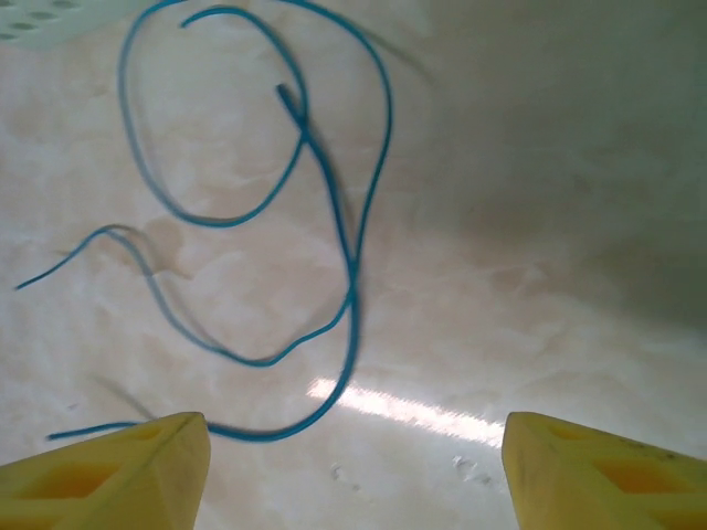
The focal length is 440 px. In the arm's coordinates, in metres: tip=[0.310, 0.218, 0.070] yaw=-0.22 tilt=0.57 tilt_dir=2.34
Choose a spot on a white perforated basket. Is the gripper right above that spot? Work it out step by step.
White perforated basket: pixel (38, 24)
Where the gripper would land: (438, 353)
Error right in the picture ~ -0.165 m
Error up in the picture ~ 0.122 m
Picture right, in the arm's axes = (cos(yaw), sin(yaw)) = (cos(-0.22), sin(-0.22)) = (0.976, -0.218)
Picture up, in the arm's axes = (-sin(yaw), cos(yaw)) = (0.218, 0.976)
Move = error right * picture right + error up * picture up = -0.165 * (0.976, -0.218) + 0.122 * (0.218, 0.976) = (-0.134, 0.155) m
New position = tip + move = (0.310, 0.218) + (-0.134, 0.155) = (0.176, 0.373) m
Length of the move = sqrt((-0.134)**2 + 0.155**2) = 0.205 m
Lined up (within 0.02 m)? 0.205 >= 0.02, so no
